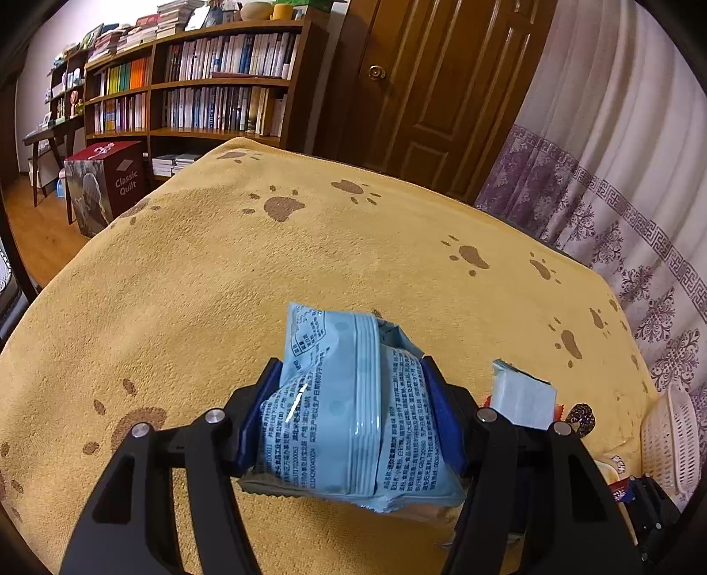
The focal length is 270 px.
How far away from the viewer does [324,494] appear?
68 millimetres

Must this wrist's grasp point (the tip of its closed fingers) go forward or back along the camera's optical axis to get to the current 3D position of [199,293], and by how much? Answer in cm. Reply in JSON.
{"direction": "forward", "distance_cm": 3.7}

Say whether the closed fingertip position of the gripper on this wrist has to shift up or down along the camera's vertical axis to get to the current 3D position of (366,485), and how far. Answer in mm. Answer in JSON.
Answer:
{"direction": "down", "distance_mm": 26}

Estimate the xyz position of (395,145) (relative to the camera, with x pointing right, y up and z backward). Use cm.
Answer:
(19.9, 65.8, -108.6)

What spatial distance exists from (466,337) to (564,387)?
0.13 meters

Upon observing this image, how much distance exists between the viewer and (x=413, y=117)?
3.223ft

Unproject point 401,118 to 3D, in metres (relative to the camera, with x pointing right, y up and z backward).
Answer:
(0.219, 0.755, -0.997)

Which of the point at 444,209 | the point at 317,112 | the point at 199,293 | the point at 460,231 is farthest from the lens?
the point at 317,112

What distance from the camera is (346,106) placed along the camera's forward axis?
100.0cm

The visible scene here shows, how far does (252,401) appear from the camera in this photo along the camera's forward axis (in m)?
0.08

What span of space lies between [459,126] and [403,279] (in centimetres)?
109.9

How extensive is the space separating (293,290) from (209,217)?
114mm

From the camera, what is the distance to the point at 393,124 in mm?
1023

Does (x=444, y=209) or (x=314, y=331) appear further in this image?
(x=444, y=209)

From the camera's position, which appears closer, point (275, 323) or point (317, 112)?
point (275, 323)

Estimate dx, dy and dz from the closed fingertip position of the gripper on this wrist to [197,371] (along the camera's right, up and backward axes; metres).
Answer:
(-0.088, -0.011, -0.003)

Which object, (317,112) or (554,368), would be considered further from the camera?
(317,112)

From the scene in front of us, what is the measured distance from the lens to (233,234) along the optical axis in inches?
8.55

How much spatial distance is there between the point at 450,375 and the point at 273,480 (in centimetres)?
15.1

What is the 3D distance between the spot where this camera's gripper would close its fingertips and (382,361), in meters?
0.04

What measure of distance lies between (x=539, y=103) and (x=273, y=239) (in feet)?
3.31

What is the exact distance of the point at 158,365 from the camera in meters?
0.13

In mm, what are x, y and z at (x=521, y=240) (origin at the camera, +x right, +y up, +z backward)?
(280, 84, -379)

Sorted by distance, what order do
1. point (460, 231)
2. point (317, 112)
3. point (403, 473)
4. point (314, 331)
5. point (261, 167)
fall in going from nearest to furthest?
1. point (403, 473)
2. point (314, 331)
3. point (261, 167)
4. point (460, 231)
5. point (317, 112)

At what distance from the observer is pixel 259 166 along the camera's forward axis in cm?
30.3

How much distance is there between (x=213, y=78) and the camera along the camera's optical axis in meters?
0.77

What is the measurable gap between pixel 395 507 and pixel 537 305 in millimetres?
297
